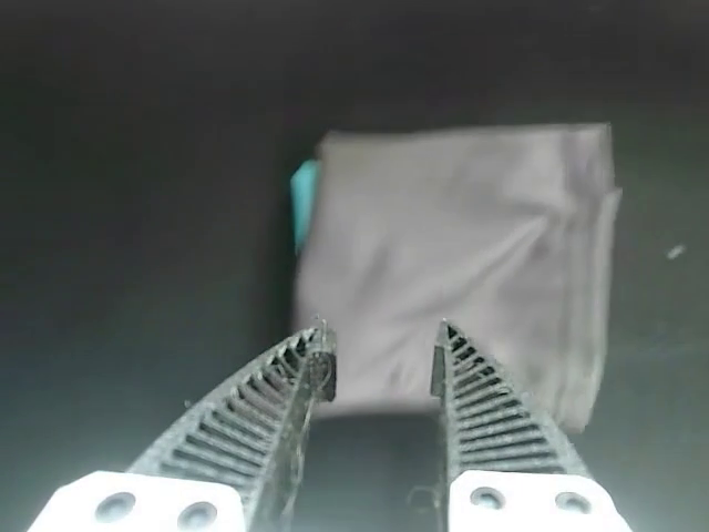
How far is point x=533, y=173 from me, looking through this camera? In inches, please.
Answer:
About 11.8 inches.
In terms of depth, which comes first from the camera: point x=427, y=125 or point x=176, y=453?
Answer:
Point x=176, y=453.
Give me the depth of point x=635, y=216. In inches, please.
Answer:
About 14.6 inches.
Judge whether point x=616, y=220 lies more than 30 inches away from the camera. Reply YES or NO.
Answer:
NO.
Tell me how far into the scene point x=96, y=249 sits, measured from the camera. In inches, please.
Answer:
About 13.2 inches.
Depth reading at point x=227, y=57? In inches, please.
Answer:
About 14.9 inches.
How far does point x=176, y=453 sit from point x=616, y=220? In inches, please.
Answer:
About 14.4 inches.
